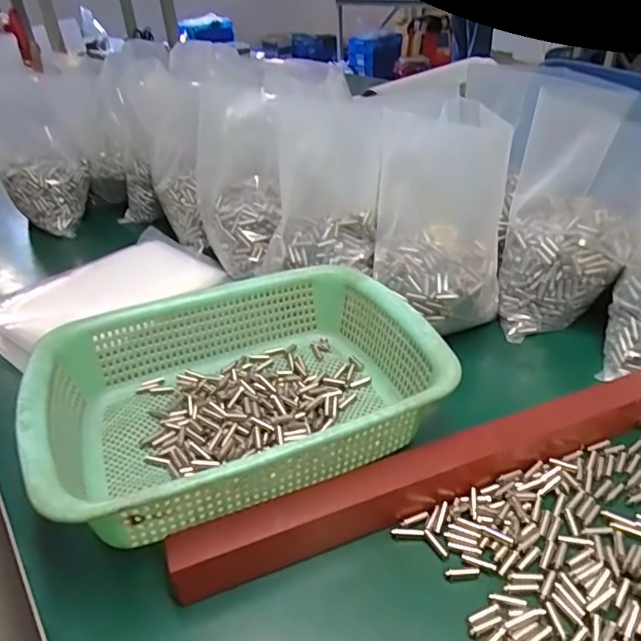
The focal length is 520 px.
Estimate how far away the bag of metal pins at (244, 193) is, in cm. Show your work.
Edges: (239, 88), (238, 279)
True span ~ 24.1 cm
Span in the image = sqrt((239 - 238)**2 + (279 - 88)**2) = 191 px
Distance = focal length * true span / span in the image = 520 * 24.1 / 191 = 65.6 cm
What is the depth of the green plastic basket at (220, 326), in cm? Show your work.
Edges: (24, 488), (450, 347)
True span ~ 36.3 cm
Span in the image = sqrt((450 - 24)**2 + (488 - 347)**2) = 449 px
Distance = focal length * true span / span in the image = 520 * 36.3 / 449 = 42.0 cm
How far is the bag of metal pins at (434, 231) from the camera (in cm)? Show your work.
Edges: (456, 98), (441, 334)
True span ~ 23.0 cm
Span in the image = sqrt((456 - 441)**2 + (334 - 98)**2) = 236 px
Distance = focal length * true span / span in the image = 520 * 23.0 / 236 = 50.7 cm
